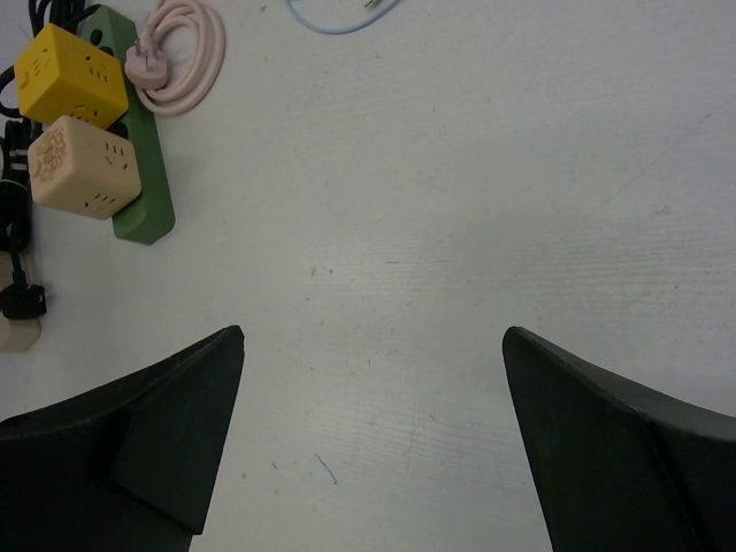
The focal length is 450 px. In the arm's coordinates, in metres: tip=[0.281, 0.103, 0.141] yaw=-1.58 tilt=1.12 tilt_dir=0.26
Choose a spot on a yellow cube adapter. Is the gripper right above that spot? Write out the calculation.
Yellow cube adapter: at (73, 75)
Going straight down, the gripper lands at: (483, 348)
Error right in the picture ≈ -0.296 m
Error up in the picture ≈ 0.218 m
Picture right, in the arm's axes = (cos(yaw), sin(yaw)) = (cos(-1.58), sin(-1.58)) = (-0.009, -1.000)
Picture up, in the arm's axes = (-sin(yaw), cos(yaw)) = (1.000, -0.009)
Move = error right · picture right + error up · picture up = -0.296 · (-0.009, -1.000) + 0.218 · (1.000, -0.009) = (0.221, 0.294) m
Goal = tip + move = (0.281, 0.103) + (0.221, 0.294) = (0.502, 0.397) m
Distance to move = √(0.221² + 0.294²) = 0.368 m
Lined up (within 0.02 m)? 0.368 ≥ 0.02, so no
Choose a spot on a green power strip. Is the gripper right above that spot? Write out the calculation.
Green power strip: at (147, 206)
Going straight down, the gripper lands at: (483, 348)
Error right in the picture ≈ -0.267 m
Error up in the picture ≈ 0.121 m
Picture right, in the arm's axes = (cos(yaw), sin(yaw)) = (cos(-1.58), sin(-1.58)) = (-0.009, -1.000)
Picture up, in the arm's axes = (-sin(yaw), cos(yaw)) = (1.000, -0.009)
Move = error right · picture right + error up · picture up = -0.267 · (-0.009, -1.000) + 0.121 · (1.000, -0.009) = (0.123, 0.266) m
Goal = tip + move = (0.281, 0.103) + (0.123, 0.266) = (0.404, 0.369) m
Distance to move = √(0.123² + 0.266²) = 0.293 m
Lined up (within 0.02 m)? 0.293 ≥ 0.02, so no
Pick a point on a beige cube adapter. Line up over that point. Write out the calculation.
Beige cube adapter: at (84, 171)
Going straight down, the gripper lands at: (483, 348)
Error right in the picture ≈ -0.265 m
Error up in the picture ≈ 0.131 m
Picture right, in the arm's axes = (cos(yaw), sin(yaw)) = (cos(-1.58), sin(-1.58)) = (-0.009, -1.000)
Picture up, in the arm's axes = (-sin(yaw), cos(yaw)) = (1.000, -0.009)
Move = error right · picture right + error up · picture up = -0.265 · (-0.009, -1.000) + 0.131 · (1.000, -0.009) = (0.133, 0.264) m
Goal = tip + move = (0.281, 0.103) + (0.133, 0.264) = (0.414, 0.367) m
Distance to move = √(0.133² + 0.264²) = 0.296 m
Lined up already (within 0.02 m)? 0.296 ≥ 0.02, so no
